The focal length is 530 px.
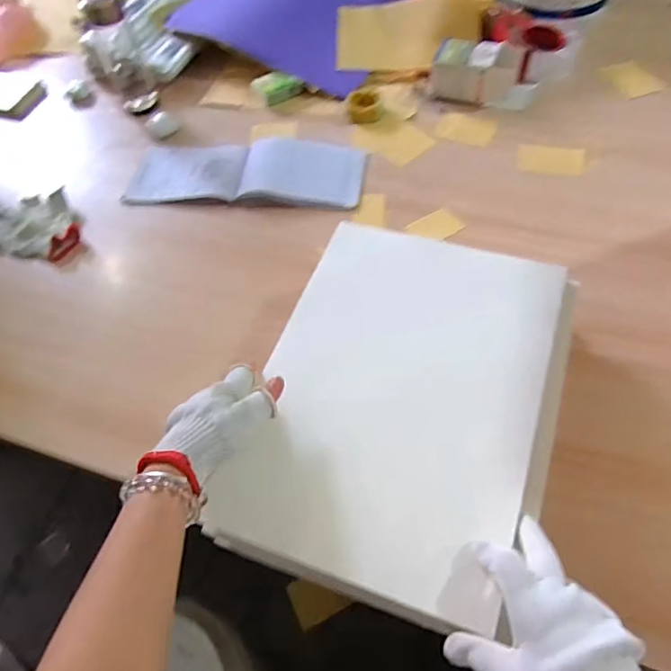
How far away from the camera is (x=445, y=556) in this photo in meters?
0.436

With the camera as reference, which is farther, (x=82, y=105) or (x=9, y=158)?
(x=82, y=105)

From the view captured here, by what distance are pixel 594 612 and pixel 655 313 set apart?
43.5 cm

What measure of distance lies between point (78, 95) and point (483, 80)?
0.779m

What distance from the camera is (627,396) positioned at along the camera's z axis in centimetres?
61.8

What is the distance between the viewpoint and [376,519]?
47.2 cm

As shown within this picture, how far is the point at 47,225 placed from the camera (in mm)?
836

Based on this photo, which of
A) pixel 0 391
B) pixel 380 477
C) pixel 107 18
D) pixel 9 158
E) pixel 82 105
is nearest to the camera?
pixel 380 477

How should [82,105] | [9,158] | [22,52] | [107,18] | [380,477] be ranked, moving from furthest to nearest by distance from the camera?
[22,52]
[82,105]
[9,158]
[107,18]
[380,477]

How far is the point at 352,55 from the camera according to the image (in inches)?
39.26

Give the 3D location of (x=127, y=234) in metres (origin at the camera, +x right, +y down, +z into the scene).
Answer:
(-0.319, -0.155, 0.815)

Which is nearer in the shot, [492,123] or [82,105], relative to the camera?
[492,123]

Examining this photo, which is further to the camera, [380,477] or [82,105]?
[82,105]

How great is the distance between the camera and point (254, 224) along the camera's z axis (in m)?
0.797

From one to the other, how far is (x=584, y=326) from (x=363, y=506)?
1.255 ft

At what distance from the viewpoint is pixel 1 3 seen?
3.989 feet

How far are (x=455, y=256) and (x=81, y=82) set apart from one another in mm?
911

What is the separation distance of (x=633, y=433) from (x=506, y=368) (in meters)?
0.189

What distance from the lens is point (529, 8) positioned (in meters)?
1.007

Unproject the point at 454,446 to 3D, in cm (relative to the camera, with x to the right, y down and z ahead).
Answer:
(11.4, 10.6, 50.8)

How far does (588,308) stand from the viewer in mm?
680

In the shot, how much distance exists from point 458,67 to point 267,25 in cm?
42.2

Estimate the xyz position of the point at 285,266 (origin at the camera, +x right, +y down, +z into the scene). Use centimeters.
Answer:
(-7.1, -9.7, 75.2)
